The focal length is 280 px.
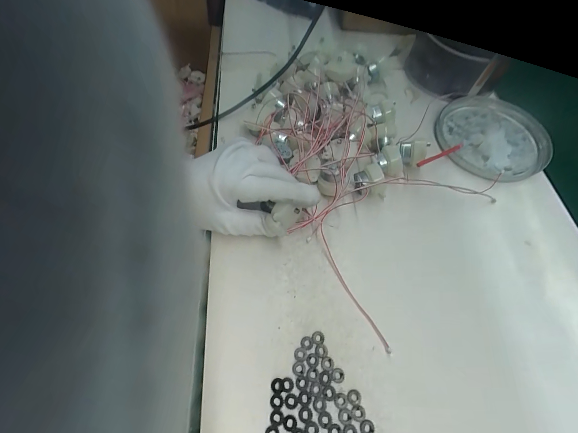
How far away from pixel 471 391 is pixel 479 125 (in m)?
0.32

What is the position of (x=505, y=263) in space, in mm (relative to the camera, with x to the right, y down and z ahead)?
(213, 46, 281)

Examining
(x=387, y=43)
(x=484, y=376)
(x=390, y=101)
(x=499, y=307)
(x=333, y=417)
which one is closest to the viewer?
(x=333, y=417)

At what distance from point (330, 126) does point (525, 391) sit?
28.7 centimetres

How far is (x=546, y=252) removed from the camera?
0.29m

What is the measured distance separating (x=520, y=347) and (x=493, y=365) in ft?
0.10

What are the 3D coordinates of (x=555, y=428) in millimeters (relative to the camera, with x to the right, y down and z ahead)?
(204, 162, 217)

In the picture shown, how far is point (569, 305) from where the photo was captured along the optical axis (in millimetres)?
262

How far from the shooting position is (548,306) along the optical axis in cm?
26.2

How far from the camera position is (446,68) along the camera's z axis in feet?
1.18

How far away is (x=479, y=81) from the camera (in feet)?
1.21

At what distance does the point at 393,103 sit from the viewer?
0.34m

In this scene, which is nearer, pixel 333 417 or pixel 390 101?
pixel 333 417

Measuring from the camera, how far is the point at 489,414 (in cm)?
22.3

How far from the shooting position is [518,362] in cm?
24.2

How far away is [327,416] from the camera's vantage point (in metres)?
0.21

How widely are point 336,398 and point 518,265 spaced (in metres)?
0.22

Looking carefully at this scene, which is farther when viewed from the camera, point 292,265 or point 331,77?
point 331,77

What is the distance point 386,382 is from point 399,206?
0.551ft

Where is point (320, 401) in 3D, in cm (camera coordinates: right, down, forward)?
(2.4, 14.1, 21.6)

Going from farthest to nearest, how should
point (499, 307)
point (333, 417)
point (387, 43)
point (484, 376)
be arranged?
point (387, 43)
point (499, 307)
point (484, 376)
point (333, 417)

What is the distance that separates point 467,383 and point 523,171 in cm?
25.5
